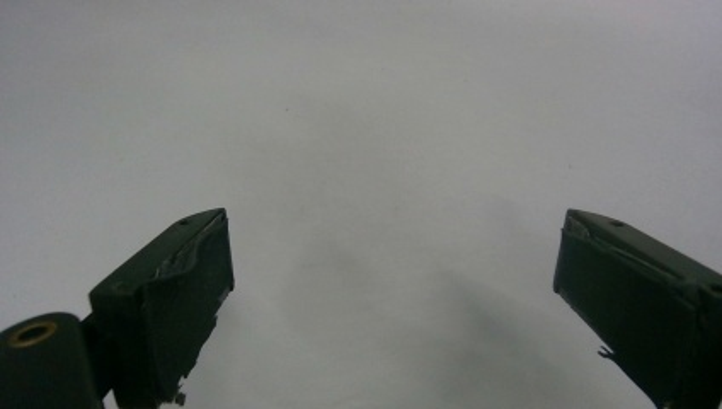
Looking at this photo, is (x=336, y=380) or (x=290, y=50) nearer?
(x=336, y=380)

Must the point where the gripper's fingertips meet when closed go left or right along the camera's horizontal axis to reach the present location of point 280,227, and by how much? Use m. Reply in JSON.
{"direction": "left", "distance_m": 0.037}

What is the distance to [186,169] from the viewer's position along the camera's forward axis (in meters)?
0.137

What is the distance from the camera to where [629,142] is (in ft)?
0.516

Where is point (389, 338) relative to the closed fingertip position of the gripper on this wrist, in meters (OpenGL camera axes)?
(0.000, -0.035, -0.001)

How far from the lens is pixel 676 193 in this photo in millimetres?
146

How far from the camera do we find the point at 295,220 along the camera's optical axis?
130mm

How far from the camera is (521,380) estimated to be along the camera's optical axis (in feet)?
0.362

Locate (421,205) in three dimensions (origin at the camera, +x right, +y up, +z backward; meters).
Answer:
(0.022, 0.000, -0.136)

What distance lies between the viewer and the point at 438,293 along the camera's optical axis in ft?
0.397

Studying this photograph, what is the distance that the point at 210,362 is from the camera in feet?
0.353

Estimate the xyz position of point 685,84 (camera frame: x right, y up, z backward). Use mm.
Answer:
(156, 58, -177)

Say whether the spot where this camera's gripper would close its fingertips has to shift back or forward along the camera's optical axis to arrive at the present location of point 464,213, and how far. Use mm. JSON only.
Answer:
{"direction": "forward", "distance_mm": 23}

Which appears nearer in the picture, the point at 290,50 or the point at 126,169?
the point at 126,169

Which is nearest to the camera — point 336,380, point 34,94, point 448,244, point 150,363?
point 150,363

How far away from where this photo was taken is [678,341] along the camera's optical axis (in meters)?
0.061

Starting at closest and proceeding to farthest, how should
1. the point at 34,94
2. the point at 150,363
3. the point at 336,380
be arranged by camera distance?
the point at 150,363 < the point at 336,380 < the point at 34,94

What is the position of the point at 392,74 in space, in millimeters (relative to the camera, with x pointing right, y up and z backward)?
(14, 58, -166)

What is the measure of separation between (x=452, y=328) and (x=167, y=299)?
0.084 metres

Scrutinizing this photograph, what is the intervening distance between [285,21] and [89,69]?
8.8 centimetres

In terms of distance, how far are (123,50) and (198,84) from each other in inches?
1.62

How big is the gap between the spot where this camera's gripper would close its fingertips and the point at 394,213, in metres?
0.022

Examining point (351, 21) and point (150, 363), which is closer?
point (150, 363)

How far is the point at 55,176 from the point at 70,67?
0.056m

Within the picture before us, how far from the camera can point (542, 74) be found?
0.173m

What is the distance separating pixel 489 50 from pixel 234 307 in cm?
16.0
